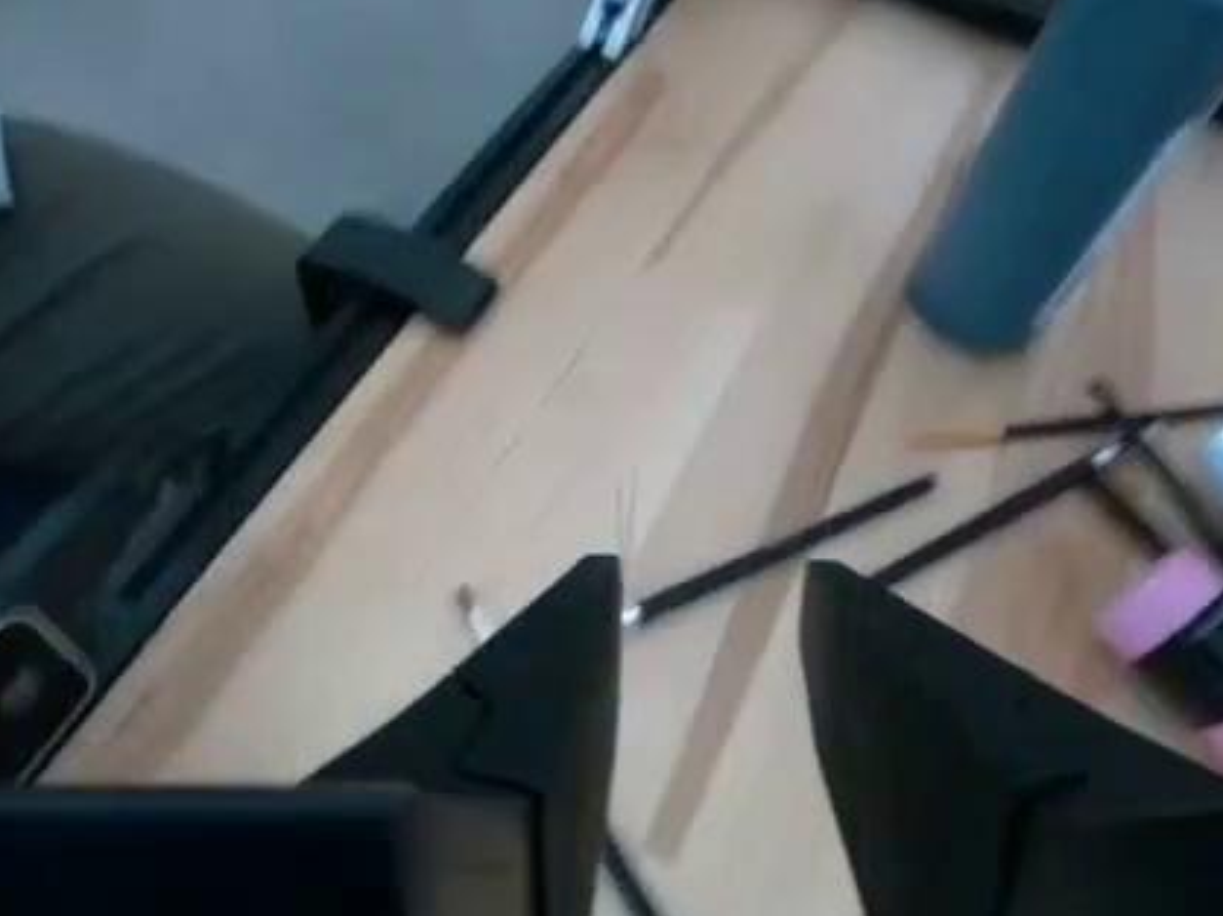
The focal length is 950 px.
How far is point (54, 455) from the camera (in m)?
0.539
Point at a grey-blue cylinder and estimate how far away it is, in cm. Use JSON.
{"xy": [1171, 4], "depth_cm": 21.8}
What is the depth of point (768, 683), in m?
0.252
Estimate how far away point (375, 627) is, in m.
0.248
